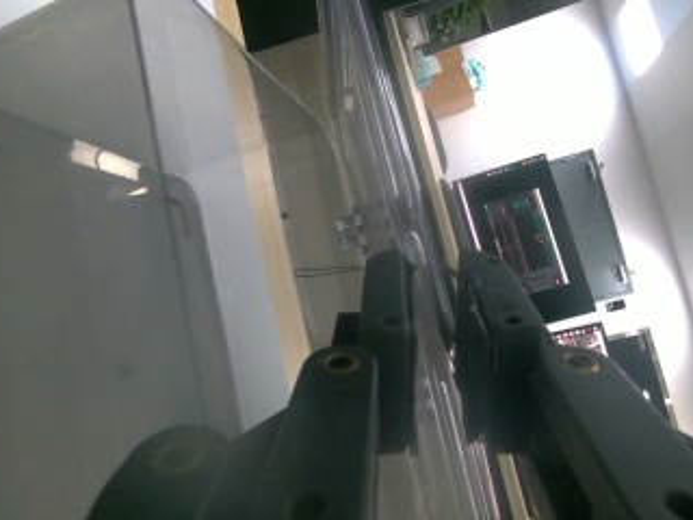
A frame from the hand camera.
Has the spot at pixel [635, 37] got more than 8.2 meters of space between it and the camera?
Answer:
No
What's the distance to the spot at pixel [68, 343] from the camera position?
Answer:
Approximately 0.20 meters
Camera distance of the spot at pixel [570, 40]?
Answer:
Approximately 3.85 meters
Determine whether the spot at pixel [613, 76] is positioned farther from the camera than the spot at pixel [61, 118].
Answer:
Yes
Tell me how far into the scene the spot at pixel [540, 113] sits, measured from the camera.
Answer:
Approximately 3.86 meters
